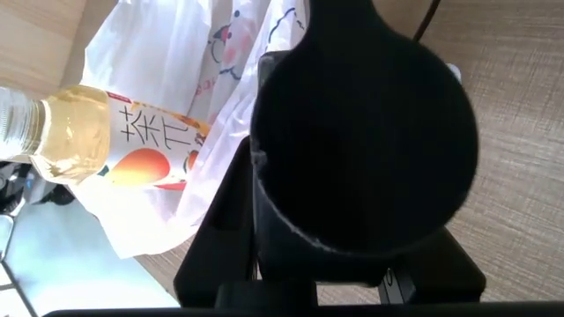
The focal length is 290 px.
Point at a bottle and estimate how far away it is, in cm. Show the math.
Location: (86, 133)
Edge pixels: (101, 177), (105, 91)
Size in pixels = √((105 − 101)² + (177 − 91)²) = 86 px
Real size ≈ 5.6 cm
Distance from the camera = focal length × real size ÷ size in pixels = 290 × 5.6 ÷ 86 = 18.9 cm
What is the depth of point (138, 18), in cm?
32.5
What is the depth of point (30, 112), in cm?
16.2
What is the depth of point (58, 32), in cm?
50.0
